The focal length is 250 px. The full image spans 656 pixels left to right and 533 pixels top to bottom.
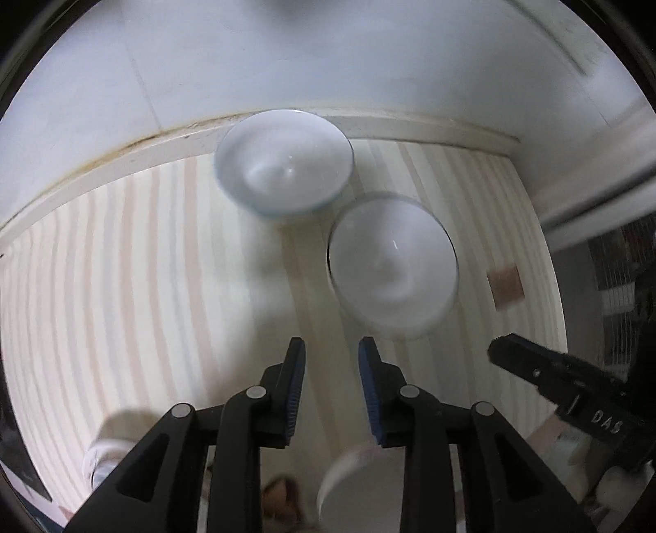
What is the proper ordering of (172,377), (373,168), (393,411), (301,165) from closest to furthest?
(393,411) < (172,377) < (301,165) < (373,168)

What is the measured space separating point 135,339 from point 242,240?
0.491ft

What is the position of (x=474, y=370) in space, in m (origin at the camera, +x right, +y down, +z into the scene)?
(0.176, 0.111, 0.254)

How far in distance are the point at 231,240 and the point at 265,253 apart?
3.5cm

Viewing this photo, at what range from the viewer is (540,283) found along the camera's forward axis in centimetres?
31.2

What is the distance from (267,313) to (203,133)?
0.201 meters

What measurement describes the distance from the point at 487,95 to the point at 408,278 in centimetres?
27.8

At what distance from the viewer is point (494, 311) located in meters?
0.276

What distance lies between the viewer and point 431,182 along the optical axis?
29.1 centimetres

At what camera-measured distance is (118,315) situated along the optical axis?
18.5 cm

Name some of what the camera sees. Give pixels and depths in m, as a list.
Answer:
- blue-trimmed bowl (285, 162): 0.239 m
- dark-rimmed white bowl (392, 279): 0.224 m

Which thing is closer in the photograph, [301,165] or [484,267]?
[301,165]

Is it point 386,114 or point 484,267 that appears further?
point 484,267

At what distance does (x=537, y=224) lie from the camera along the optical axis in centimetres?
33.9

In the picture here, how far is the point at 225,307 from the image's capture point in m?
0.213

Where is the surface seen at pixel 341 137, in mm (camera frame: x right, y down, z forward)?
(11, -131, 204)

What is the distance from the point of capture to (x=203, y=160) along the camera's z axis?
0.761ft

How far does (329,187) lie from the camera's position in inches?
7.45
